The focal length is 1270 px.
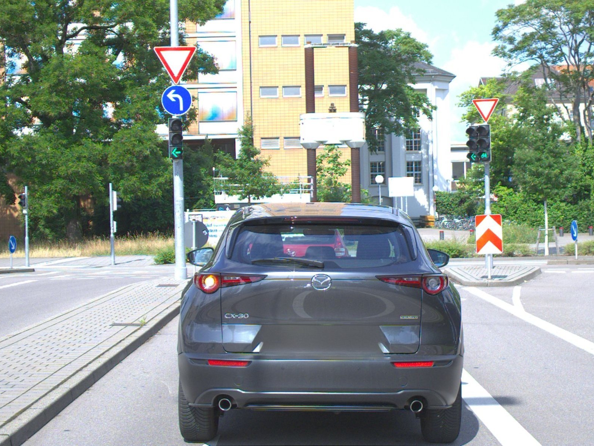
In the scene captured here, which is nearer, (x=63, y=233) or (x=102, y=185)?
(x=102, y=185)

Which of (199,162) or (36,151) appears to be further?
(199,162)

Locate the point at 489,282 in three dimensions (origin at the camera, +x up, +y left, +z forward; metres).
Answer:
(-1.13, -3.69, 24.42)

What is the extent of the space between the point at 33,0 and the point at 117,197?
10.5m

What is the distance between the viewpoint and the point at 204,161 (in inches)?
2825

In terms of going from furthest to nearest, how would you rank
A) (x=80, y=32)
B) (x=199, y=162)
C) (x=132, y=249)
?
(x=80, y=32)
(x=199, y=162)
(x=132, y=249)

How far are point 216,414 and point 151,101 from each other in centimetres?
5839

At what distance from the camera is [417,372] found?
7.27m

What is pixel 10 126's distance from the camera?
6098 centimetres

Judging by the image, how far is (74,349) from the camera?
12392 millimetres

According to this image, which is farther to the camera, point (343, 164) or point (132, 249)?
point (343, 164)

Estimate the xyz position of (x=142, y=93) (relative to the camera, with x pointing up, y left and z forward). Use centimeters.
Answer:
(657, 794, 6527)

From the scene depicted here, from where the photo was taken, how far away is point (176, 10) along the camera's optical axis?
65837 mm

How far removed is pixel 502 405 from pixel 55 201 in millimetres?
67013

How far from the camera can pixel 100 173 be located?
206 feet

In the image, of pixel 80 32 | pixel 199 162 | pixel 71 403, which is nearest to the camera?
pixel 71 403

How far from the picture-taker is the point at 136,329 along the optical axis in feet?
47.8

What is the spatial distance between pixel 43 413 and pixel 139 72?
58.7m

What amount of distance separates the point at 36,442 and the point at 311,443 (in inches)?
70.3

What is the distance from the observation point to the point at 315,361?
7.24 meters

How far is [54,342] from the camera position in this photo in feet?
43.2

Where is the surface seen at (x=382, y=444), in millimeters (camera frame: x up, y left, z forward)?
(-1311, -511, 7577)

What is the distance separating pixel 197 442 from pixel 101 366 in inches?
160
